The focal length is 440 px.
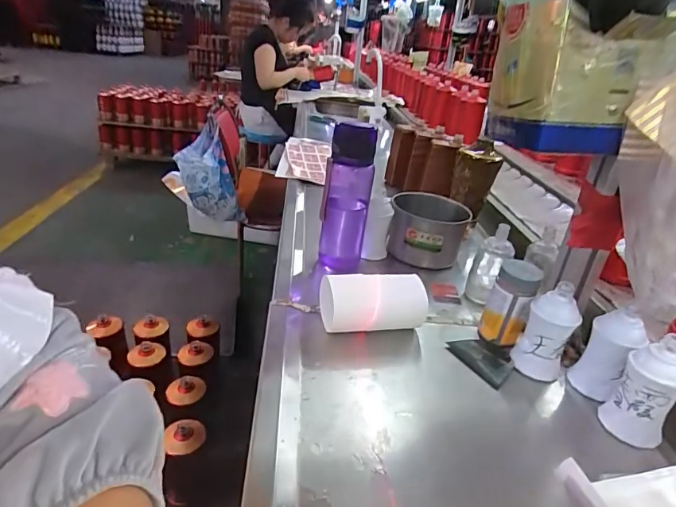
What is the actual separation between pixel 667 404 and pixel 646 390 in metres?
0.023

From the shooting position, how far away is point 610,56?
0.408m

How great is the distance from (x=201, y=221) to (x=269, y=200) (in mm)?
839

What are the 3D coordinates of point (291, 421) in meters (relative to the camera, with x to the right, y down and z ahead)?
(-0.045, 0.163, 0.428)

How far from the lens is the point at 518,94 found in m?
0.461

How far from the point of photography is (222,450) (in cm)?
101.1

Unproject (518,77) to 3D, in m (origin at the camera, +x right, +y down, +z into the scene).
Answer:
(0.186, -0.182, 0.457)

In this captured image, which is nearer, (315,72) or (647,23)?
(647,23)

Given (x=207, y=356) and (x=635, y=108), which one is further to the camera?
(x=207, y=356)

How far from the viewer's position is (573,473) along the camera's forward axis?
0.909 feet

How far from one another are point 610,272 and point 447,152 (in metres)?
0.427

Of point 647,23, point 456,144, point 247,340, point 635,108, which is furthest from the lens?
point 247,340

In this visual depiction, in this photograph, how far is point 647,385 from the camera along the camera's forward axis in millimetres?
441

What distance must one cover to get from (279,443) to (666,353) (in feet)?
1.271

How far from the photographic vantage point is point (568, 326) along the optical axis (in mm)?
508

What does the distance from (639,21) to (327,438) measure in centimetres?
46.0

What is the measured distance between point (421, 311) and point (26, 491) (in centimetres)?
45.9

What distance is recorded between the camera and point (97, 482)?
21.8 centimetres

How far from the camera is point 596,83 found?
0.417m

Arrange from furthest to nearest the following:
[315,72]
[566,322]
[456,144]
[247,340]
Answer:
1. [315,72]
2. [247,340]
3. [456,144]
4. [566,322]

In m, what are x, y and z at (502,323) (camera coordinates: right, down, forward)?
(0.212, 0.090, 0.572)

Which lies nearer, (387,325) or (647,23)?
(647,23)

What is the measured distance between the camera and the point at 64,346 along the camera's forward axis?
0.895 ft
